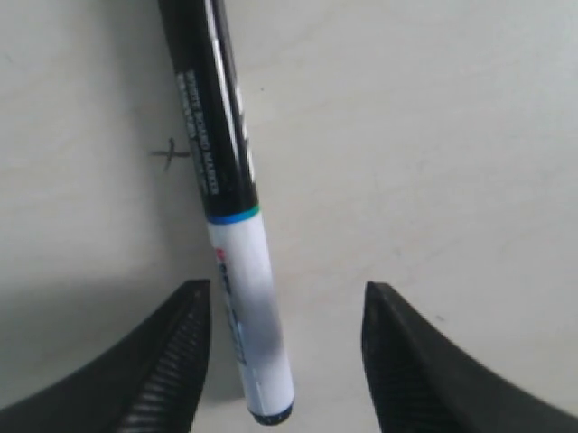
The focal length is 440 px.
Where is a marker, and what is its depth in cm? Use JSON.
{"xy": [195, 23], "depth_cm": 10.1}
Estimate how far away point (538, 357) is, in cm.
16.4
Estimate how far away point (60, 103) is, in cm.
11.1
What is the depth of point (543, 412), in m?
0.065
